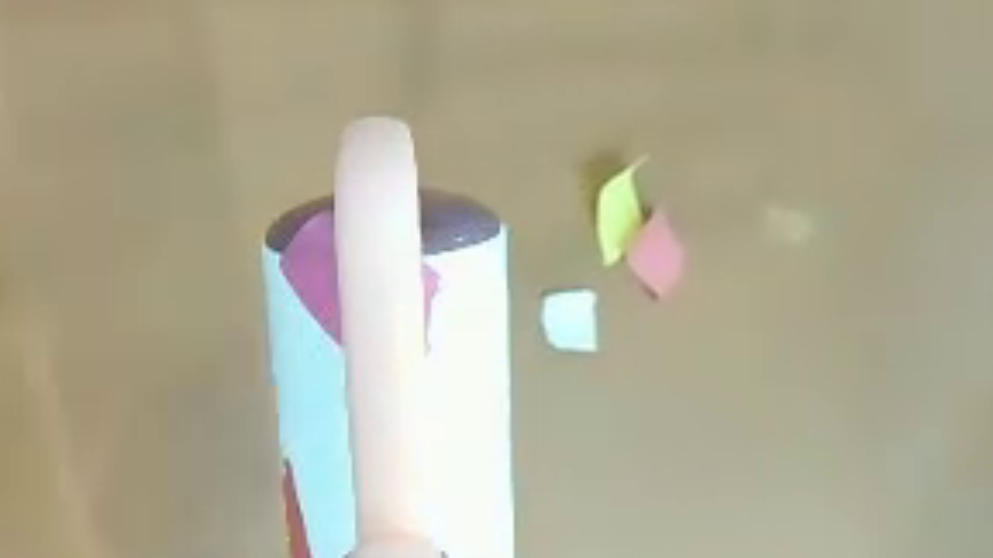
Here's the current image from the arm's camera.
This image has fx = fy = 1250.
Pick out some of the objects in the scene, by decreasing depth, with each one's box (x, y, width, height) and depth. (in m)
- pink paper piece: [628, 210, 58, 90]; 0.397 m
- yellow paper piece: [596, 158, 49, 107]; 0.380 m
- white paper piece: [541, 289, 59, 66]; 0.371 m
- pink paper piece: [279, 210, 162, 138]; 0.196 m

